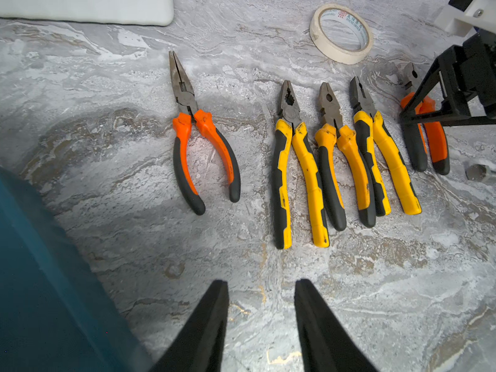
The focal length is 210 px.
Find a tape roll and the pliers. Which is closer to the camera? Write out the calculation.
Tape roll: at (335, 12), depth ~ 32.0 cm
Pliers: at (180, 81), depth ~ 20.9 cm
Depths: 20.9 < 32.0
Answer: pliers
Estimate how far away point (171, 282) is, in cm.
16.6
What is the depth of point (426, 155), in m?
0.263
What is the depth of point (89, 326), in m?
0.097
